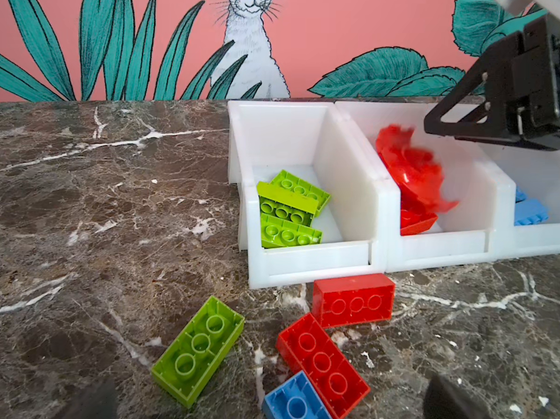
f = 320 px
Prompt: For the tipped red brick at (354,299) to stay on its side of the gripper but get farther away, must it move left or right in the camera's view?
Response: right

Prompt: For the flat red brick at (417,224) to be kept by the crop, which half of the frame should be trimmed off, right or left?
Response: left

